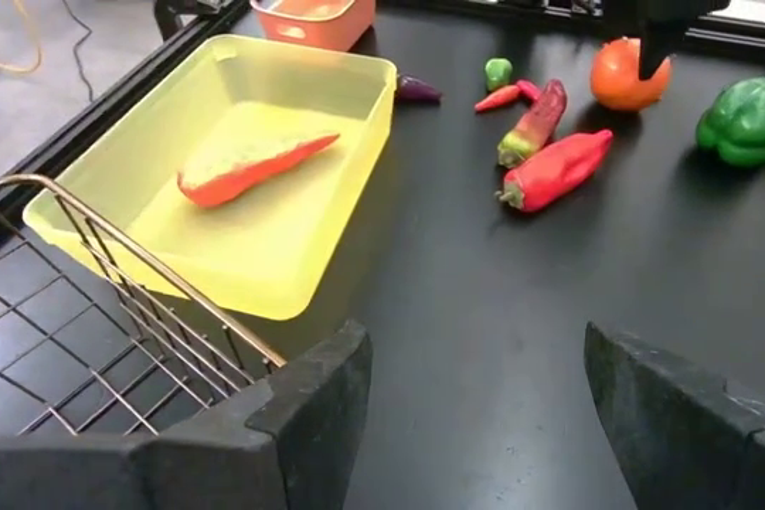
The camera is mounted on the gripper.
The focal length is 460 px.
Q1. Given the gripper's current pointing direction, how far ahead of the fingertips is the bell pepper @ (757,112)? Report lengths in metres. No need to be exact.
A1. Approximately 0.33 m

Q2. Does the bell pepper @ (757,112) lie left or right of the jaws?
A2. Right

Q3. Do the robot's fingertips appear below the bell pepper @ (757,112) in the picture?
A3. Yes

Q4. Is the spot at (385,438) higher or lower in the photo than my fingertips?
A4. Lower

